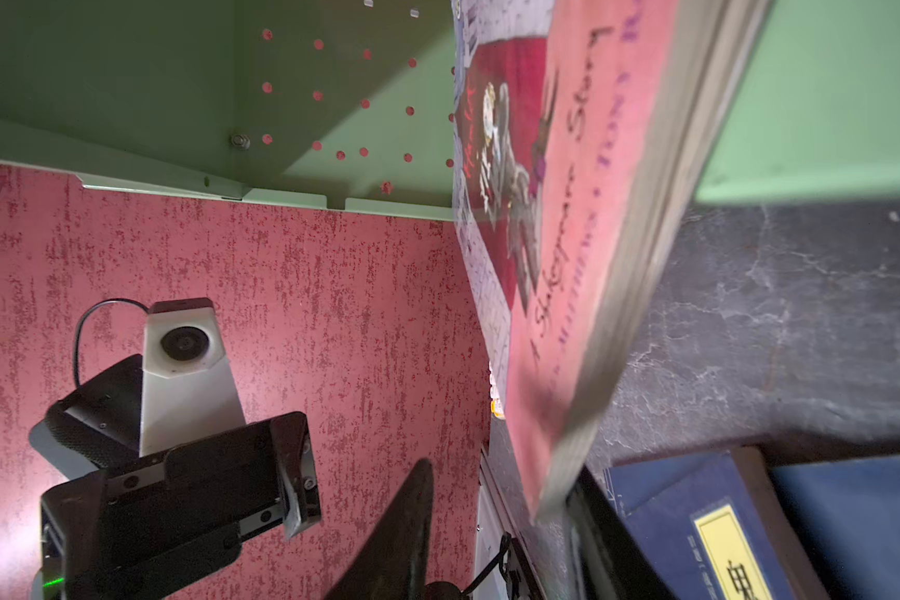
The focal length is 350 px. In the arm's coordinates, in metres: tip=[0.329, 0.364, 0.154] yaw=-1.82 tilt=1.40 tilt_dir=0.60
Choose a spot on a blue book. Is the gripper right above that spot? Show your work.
Blue book: pixel (895, 520)
Spot straight below the gripper: (844, 461)
Offset right in the picture ~ 0.010 m
Offset up in the picture ~ -0.014 m
Picture right, in the arm's axes = (cos(yaw), sin(yaw)) = (cos(-1.82), sin(-1.82)) = (-0.247, -0.969)
Picture up, in the arm's axes = (-sin(yaw), cos(yaw)) = (0.969, -0.247)
Move = offset right * picture right + offset up * picture up = 0.010 * (-0.247, -0.969) + (-0.014) * (0.969, -0.247) = (-0.016, -0.006) m
New position = tip + move = (0.329, 0.364) + (-0.016, -0.006) = (0.313, 0.358) m
Distance to move = sqrt((-0.016)**2 + (-0.006)**2) = 0.017 m
Lined up (within 0.02 m)? 0.017 < 0.02, so yes
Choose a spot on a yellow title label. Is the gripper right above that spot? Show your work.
Yellow title label: pixel (728, 551)
Spot straight below the gripper: (844, 461)
Offset right in the picture ~ -0.040 m
Offset up in the picture ~ -0.039 m
Picture right, in the arm's axes = (cos(yaw), sin(yaw)) = (cos(-1.82), sin(-1.82)) = (-0.247, -0.969)
Picture up, in the arm's axes = (-sin(yaw), cos(yaw)) = (0.969, -0.247)
Move = offset right * picture right + offset up * picture up = -0.040 * (-0.247, -0.969) + (-0.039) * (0.969, -0.247) = (-0.028, 0.048) m
New position = tip + move = (0.329, 0.364) + (-0.028, 0.048) = (0.301, 0.412) m
Distance to move = sqrt((-0.028)**2 + 0.048**2) = 0.056 m
Lined up (within 0.02 m)? 0.056 >= 0.02, so no
